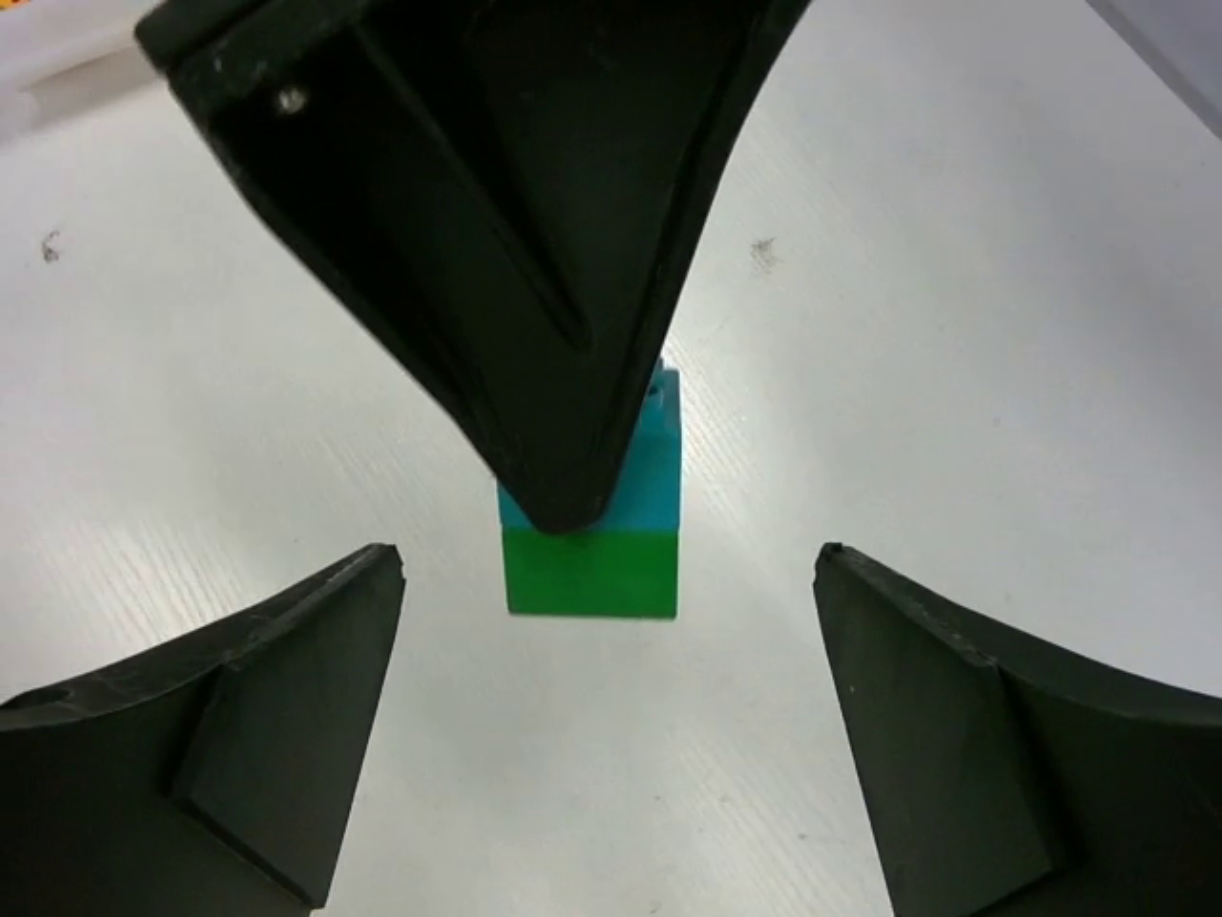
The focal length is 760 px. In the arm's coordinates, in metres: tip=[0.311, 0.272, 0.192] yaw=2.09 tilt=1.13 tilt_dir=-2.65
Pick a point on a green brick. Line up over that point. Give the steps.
Green brick: at (592, 574)
Where the gripper would land: (604, 560)
Gap right in the picture ~ -0.002 m
Gap up in the picture ~ -0.004 m
Picture right, in the arm's axes = (cos(yaw), sin(yaw)) = (cos(2.09), sin(2.09)) = (-0.496, 0.868)
Picture up, in the arm's axes = (-sin(yaw), cos(yaw)) = (-0.868, -0.496)
Move = gap right * picture right + gap up * picture up = -0.002 * (-0.496, 0.868) + (-0.004) * (-0.868, -0.496) = (0.004, 0.000) m
New position = tip + move = (0.311, 0.272) + (0.004, 0.000) = (0.315, 0.272) m
Length of the move = sqrt(0.004**2 + 0.000**2) = 0.004 m
Lined up before moving (within 0.02 m)? 0.004 < 0.02, so yes
